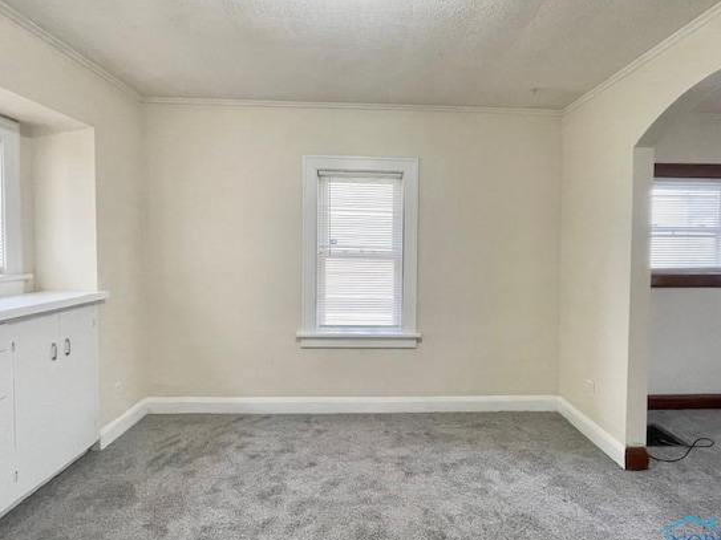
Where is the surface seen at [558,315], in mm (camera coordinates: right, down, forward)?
(1709, 387, 3308)

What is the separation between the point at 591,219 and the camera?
2817 millimetres

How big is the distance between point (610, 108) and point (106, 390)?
397cm

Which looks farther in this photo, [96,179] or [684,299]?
[684,299]

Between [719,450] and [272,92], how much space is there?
160 inches

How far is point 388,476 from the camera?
93.7 inches

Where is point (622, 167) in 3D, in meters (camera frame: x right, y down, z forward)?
(1.71, -0.67, 2.46)

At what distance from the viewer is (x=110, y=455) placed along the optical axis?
8.79ft

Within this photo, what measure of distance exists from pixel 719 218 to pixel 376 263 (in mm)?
3058

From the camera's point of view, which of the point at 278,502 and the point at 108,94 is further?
the point at 108,94

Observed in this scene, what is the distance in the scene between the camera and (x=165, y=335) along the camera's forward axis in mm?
3327

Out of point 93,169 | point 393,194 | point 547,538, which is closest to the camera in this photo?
point 547,538

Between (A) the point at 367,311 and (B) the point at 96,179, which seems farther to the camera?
(A) the point at 367,311

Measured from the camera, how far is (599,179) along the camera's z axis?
2707 millimetres

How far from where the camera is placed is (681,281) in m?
3.28

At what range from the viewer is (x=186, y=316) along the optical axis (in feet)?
10.9

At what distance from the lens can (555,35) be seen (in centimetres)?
203

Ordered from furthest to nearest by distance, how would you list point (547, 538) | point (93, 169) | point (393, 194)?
1. point (393, 194)
2. point (93, 169)
3. point (547, 538)

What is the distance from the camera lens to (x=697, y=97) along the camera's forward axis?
2019 mm

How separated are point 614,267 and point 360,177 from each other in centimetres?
199

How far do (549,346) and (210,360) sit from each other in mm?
2858

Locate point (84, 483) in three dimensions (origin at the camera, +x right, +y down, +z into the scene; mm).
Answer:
(-1580, 1226, 2380)

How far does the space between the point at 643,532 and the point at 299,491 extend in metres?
1.76
